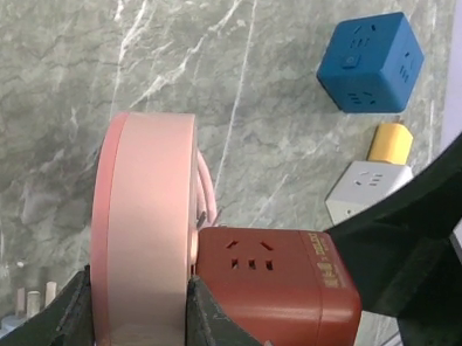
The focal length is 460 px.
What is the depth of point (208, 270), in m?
0.168
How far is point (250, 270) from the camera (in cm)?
16.8
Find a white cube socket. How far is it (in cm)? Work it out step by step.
Location: (370, 181)
Opposite edges: (327, 205), (394, 164)
Span in pixels = sqrt((394 - 327)^2 + (205 - 164)^2) = 79 px
Actual span ≈ 7.2 cm
Depth = focal length * actual span / span in pixels = 460 * 7.2 / 79 = 41.9 cm
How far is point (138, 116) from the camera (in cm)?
15.3
